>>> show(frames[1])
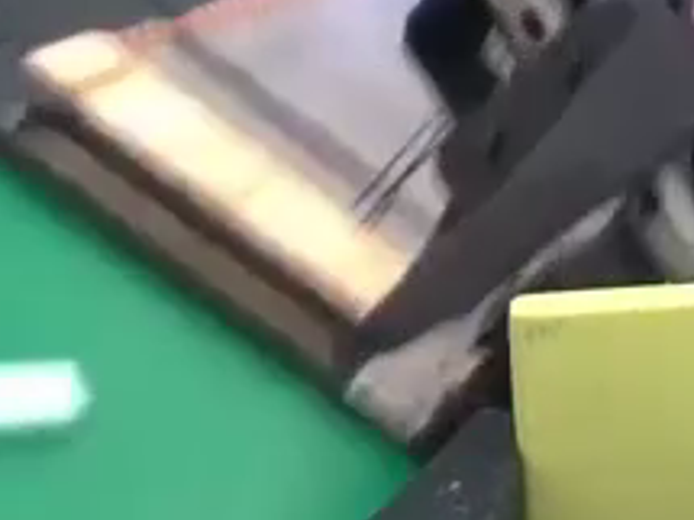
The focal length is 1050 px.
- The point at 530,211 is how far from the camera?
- The camera sees the point at 530,211 at a depth of 17 cm.
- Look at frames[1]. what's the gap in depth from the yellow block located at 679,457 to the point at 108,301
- From the viewpoint, the point at 108,301 is farther than the yellow block located at 679,457 by approximately 53 cm.
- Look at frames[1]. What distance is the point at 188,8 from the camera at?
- The camera is separated from the point at 188,8 by 280 cm.
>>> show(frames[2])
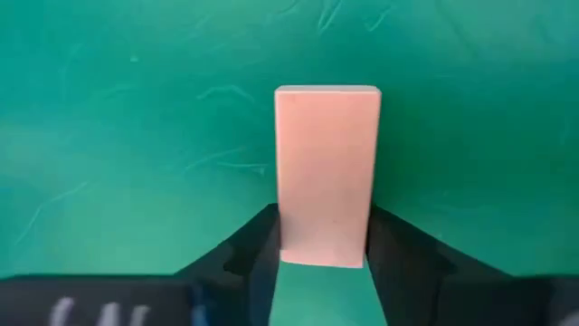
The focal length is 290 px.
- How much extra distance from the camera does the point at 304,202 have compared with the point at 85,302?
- How much farther the point at 304,202 is than the point at 85,302 from the camera: 6 cm.
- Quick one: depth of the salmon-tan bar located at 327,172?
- Measured from the camera, the salmon-tan bar located at 327,172 is 9 cm away.
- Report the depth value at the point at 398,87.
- The point at 398,87 is at a depth of 9 cm.
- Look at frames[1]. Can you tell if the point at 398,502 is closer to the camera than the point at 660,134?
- Yes
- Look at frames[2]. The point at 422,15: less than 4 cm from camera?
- No
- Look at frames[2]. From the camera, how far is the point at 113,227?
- The range from the camera to the point at 113,227 is 12 cm.
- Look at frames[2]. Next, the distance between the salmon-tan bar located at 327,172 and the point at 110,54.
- The point at 110,54 lies at a distance from the salmon-tan bar located at 327,172 of about 9 cm.
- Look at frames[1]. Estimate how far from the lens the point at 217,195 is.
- The depth of the point at 217,195 is 74 cm.
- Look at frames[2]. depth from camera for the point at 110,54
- From the lens, the point at 110,54 is about 10 cm away.
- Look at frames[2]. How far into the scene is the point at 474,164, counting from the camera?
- Looking through the camera, the point at 474,164 is about 10 cm away.
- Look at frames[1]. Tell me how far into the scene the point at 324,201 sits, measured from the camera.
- The camera is separated from the point at 324,201 by 81 cm.
